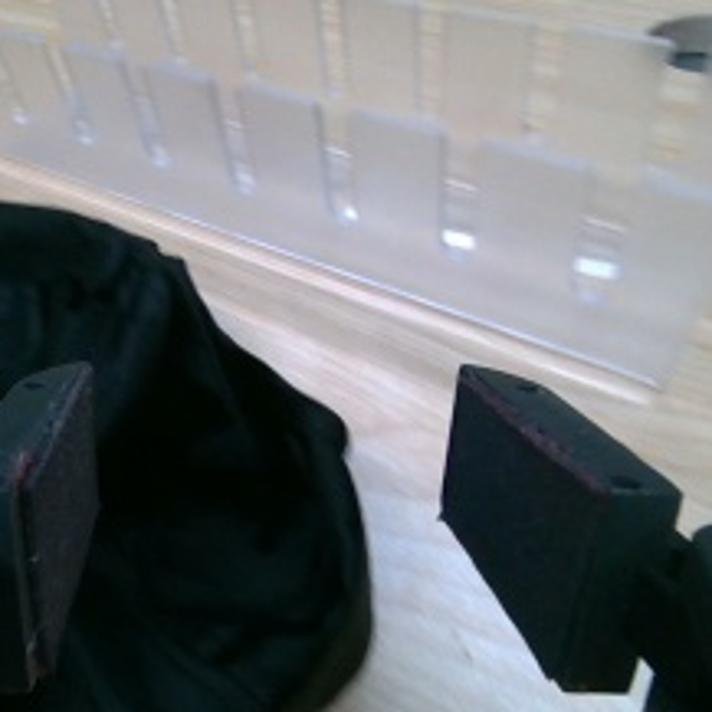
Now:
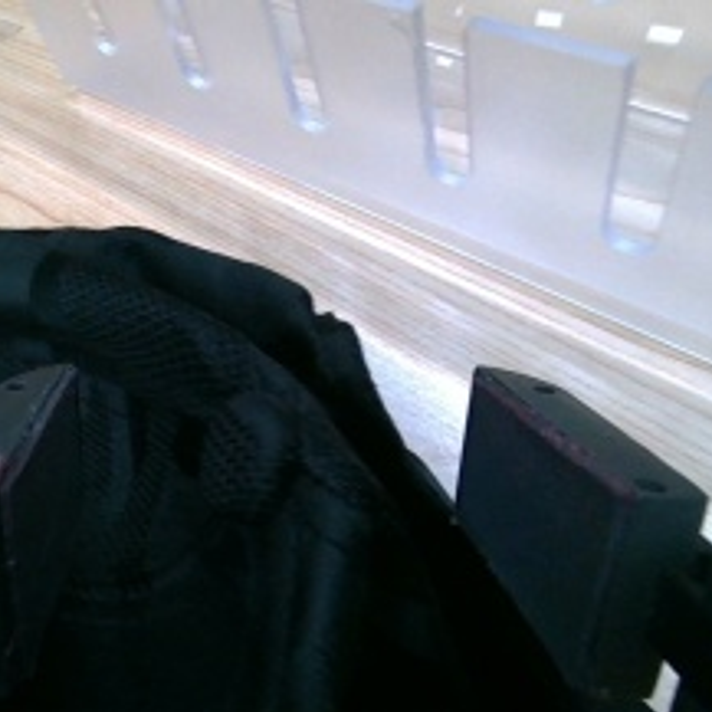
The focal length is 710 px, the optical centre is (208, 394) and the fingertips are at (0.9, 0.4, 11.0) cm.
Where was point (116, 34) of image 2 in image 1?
[29, 111]
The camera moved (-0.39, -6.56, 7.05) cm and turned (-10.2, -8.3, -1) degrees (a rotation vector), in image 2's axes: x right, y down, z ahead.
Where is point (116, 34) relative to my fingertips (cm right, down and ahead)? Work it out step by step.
Match in image 1: (29, 111)
Lens distortion: small
Without the rotation = (29, 111) rotated by (10.2, 8.3, 1) degrees = (130, -41)
Shift in y = -41 - 34 = -75 px
Pixels from centre = -41 - 394 = -435 px
Depth = (focal length * move down - pixels from centre * move ahead) / shift = (710 * (-6.56) - (-435) * 7.05) / (-75) = (-4657.6 - (-3066.75)) / (-75) = -1590.85 / (-75) = 21.2 cm
Right of the camera = (x - centre x) * depth / focal length = (116 - 208) * 21.2 / 710 = -2.7 cm
Down from the camera = (y - centre y) * depth / focal length = (34 - 394) * 21.2 / 710 = -10.7 cm
From the fingertips = (right, down, depth) - fingertips = (-2.7, -10.7, 21.2) - (0.9, 0.4, 11.0) = (-3.6, -11.1, 10.2) cm
Would closing now pinch that exact spot? no
